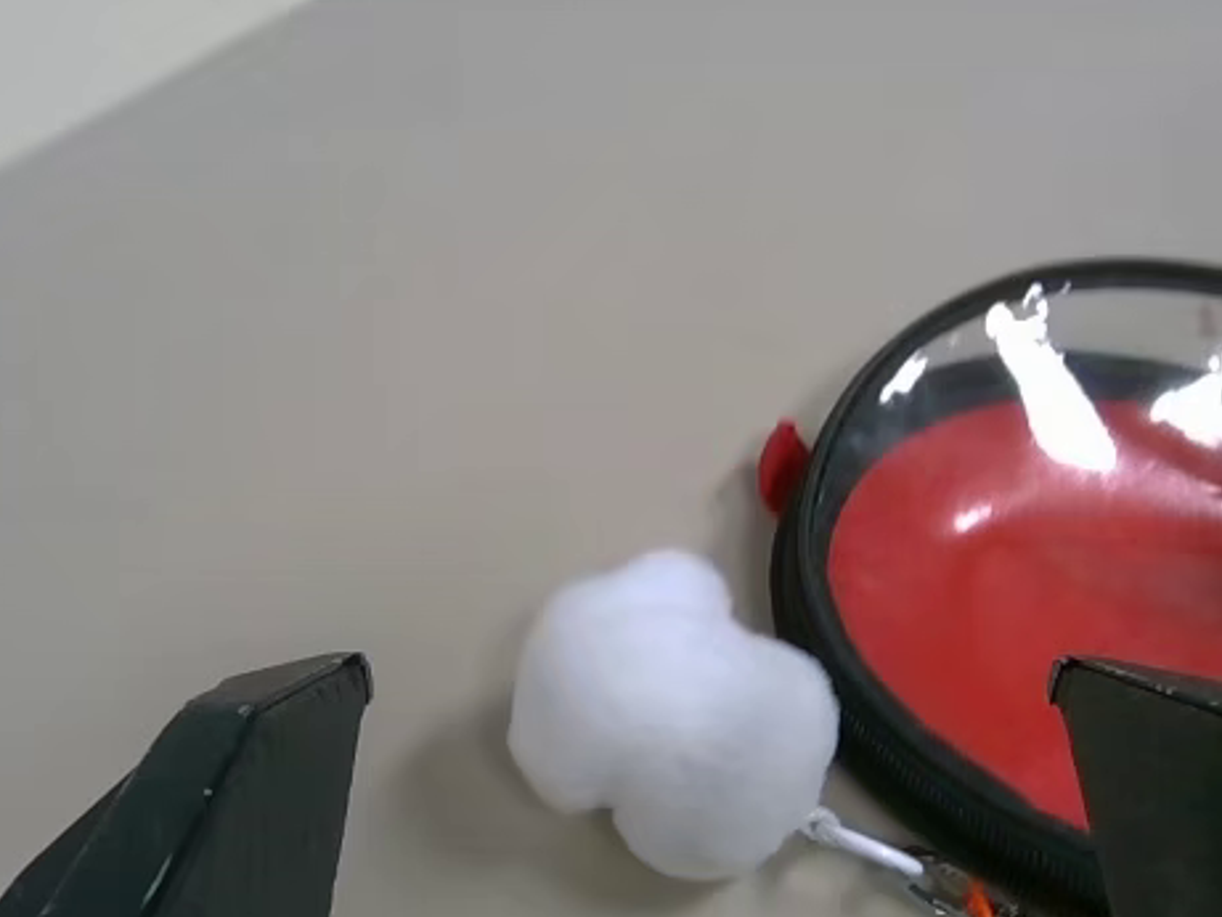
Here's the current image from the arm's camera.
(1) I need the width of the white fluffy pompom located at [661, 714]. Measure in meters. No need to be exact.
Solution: 0.06 meters
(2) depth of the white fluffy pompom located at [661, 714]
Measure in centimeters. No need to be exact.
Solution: 17 centimeters
